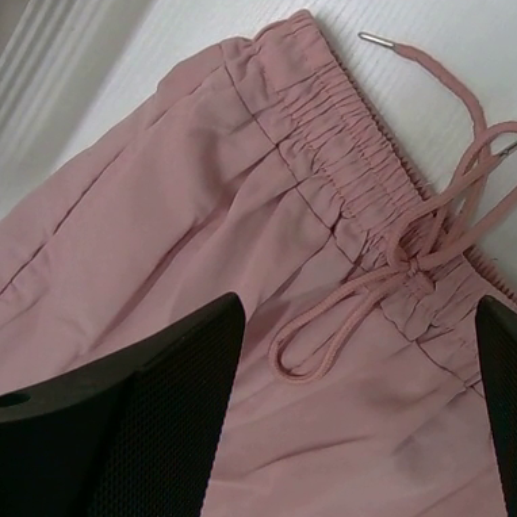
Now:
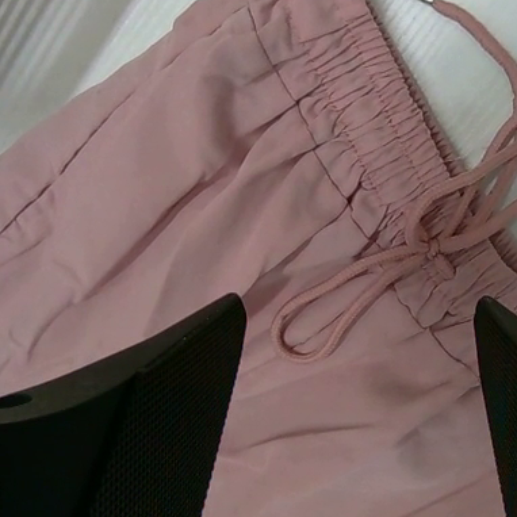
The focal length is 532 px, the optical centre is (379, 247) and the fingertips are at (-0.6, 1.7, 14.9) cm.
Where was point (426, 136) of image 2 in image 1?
[397, 165]
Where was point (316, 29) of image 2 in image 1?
[288, 79]
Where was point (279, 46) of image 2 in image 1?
[256, 97]
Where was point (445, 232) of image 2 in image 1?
[423, 250]
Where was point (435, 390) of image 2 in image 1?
[426, 398]
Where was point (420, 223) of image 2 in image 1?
[399, 245]
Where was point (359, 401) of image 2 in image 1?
[355, 415]
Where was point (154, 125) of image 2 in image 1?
[146, 177]
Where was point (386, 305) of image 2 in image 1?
[374, 322]
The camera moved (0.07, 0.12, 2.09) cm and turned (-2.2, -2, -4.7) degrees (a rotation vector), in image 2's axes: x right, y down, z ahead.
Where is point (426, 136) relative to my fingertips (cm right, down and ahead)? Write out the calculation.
Same point in image 1: (397, 165)
Lens distortion: small, but there's too little parallax to triangulate reliably
Depth by eye ≈ 21.7 cm
Right of the camera = (x - centre x) * depth / focal length = (426 - 379) * 21.7 / 532 = 1.9 cm
Down from the camera = (y - centre y) * depth / focal length = (136 - 247) * 21.7 / 532 = -4.5 cm
From the fingertips = (right, down, depth) - fingertips = (1.9, -4.5, 21.7) - (-0.6, 1.7, 14.9) = (2.5, -6.2, 6.8) cm
Between the fingers? no
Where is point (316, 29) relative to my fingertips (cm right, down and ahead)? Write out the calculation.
Same point in image 1: (288, 79)
Lens distortion: small
Without the rotation = (288, 79) rotated by (2.2, 2, 4.7) degrees = (321, 51)
Disparity in y = 51 - 29 = 22 px
Pixels from centre = 51 - 247 = -196 px
Depth = (focal length * move down - pixels from centre * move ahead) / disparity = (532 * 0.12 - (-196) * 2.09) / 22 = (63.84 - (-409.64)) / 22 = 473.48 / 22 = 21.5 cm
Right of the camera = (x - centre x) * depth / focal length = (316 - 379) * 21.5 / 532 = -2.5 cm
Down from the camera = (y - centre y) * depth / focal length = (29 - 247) * 21.5 / 532 = -8.8 cm
From the fingertips = (right, down, depth) - fingertips = (-2.5, -8.8, 21.5) - (-0.6, 1.7, 14.9) = (-1.9, -10.5, 6.6) cm
Between the fingers? no
